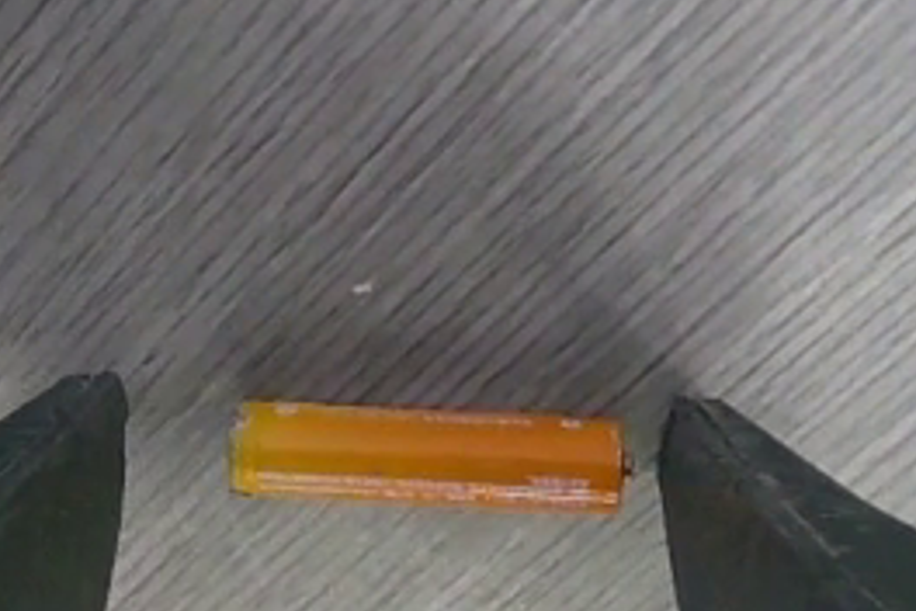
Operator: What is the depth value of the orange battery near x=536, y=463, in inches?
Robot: about 5.8 inches
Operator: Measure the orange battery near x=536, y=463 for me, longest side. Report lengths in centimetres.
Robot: about 4.3 centimetres
